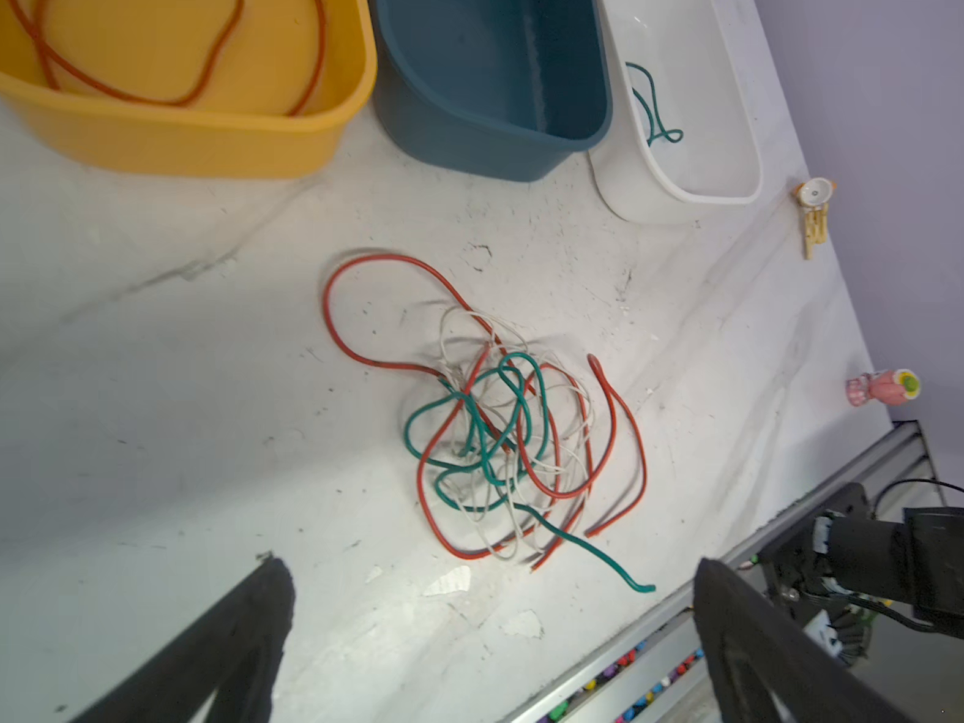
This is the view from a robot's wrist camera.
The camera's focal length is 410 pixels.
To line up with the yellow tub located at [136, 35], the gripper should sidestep left.
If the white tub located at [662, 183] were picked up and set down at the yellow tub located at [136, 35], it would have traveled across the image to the left.
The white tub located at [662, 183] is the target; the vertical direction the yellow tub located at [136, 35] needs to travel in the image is down.
